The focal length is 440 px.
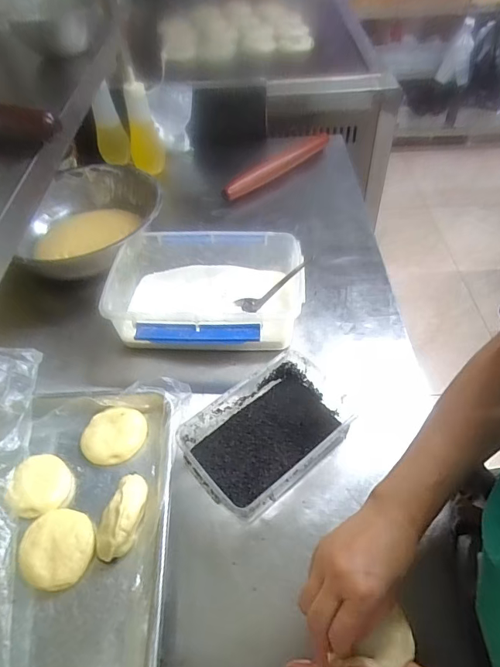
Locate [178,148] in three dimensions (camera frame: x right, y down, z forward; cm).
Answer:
(-19.5, -50.4, 118.3)

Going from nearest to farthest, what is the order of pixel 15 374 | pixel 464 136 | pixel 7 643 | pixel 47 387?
pixel 7 643
pixel 15 374
pixel 47 387
pixel 464 136

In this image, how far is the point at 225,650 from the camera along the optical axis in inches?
18.96

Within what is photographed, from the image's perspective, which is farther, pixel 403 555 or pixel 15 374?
pixel 15 374

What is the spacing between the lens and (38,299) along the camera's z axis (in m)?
0.881

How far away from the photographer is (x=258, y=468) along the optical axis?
1.847 ft

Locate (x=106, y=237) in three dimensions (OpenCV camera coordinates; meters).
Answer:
(-0.298, -0.200, 0.904)

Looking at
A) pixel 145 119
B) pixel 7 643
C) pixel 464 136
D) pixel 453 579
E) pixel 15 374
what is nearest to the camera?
pixel 7 643

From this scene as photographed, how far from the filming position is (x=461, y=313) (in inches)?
68.16

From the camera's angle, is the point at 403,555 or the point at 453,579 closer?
the point at 403,555

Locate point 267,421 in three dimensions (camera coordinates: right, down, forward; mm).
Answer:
(24, 121, 600)

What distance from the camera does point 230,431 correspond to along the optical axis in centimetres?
58.8

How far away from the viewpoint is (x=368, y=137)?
111.9 centimetres

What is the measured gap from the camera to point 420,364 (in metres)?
1.661

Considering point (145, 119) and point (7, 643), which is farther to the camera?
point (145, 119)

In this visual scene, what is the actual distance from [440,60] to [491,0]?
0.870 feet

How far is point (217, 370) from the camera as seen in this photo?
0.703m

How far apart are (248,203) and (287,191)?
0.390ft

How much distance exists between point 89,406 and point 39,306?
0.374m

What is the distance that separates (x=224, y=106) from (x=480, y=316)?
126.7cm

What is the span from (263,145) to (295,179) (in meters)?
0.141

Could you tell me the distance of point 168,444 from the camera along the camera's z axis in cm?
55.2

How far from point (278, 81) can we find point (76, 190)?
0.587m
